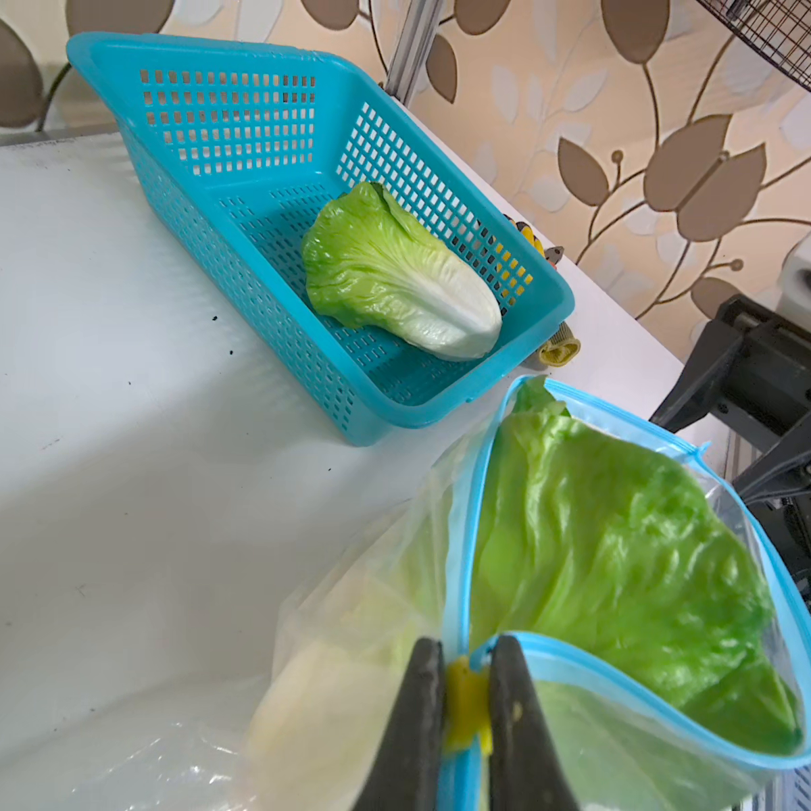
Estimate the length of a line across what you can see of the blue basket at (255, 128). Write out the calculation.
True size ~ 35.2 cm
Edge pixels: (180, 37), (483, 391)
Size in pixels = sqrt((483 - 180)**2 + (391 - 37)**2) = 466 px
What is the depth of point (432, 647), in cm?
8.7
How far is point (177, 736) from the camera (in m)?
0.228
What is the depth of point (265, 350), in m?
0.369
